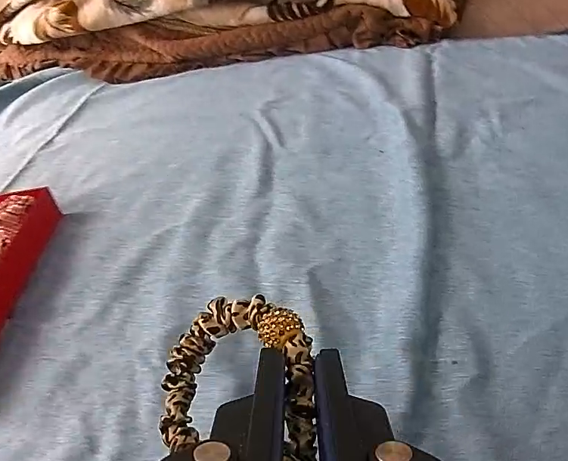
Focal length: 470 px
Depth comparison of the spot at (395, 61) and the spot at (488, 95): the farther is the spot at (395, 61).
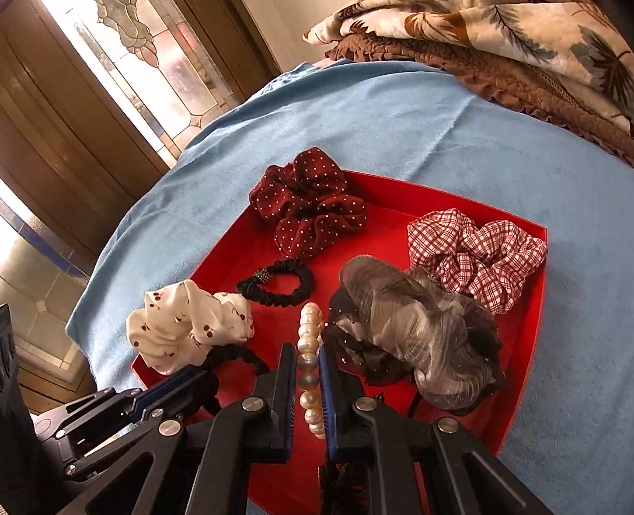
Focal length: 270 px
Depth comparison of the spot at (485, 371) and the spot at (506, 123): the farther is the spot at (506, 123).
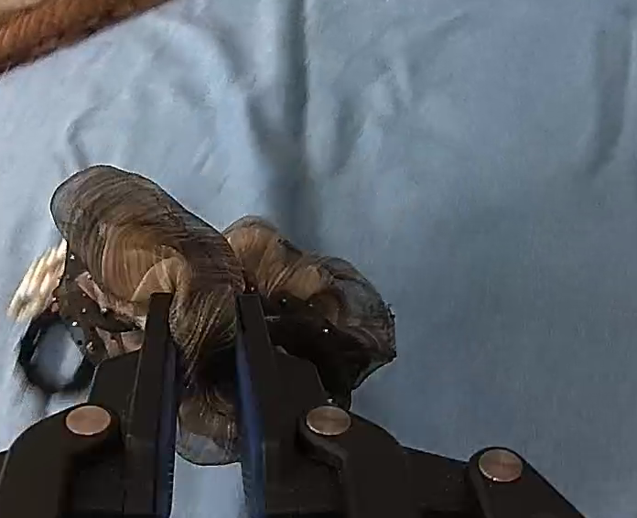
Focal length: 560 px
Depth comparison of the spot at (42, 117) and the spot at (216, 118): the farther is the spot at (42, 117).
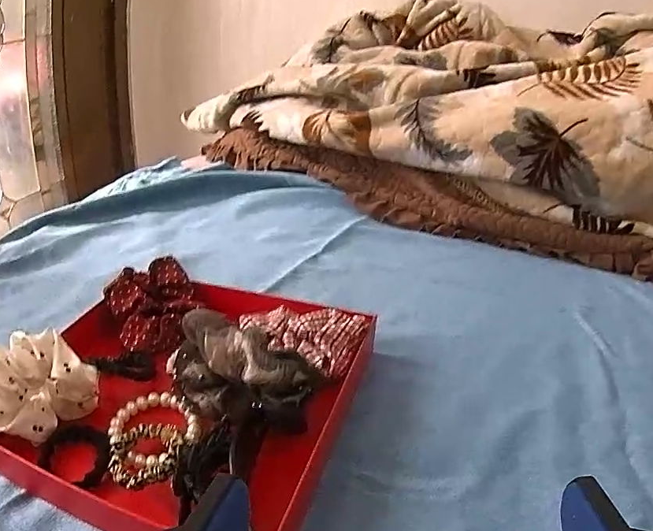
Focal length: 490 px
Depth comparison of the spot at (538, 188) and the spot at (78, 514): the farther is the spot at (538, 188).
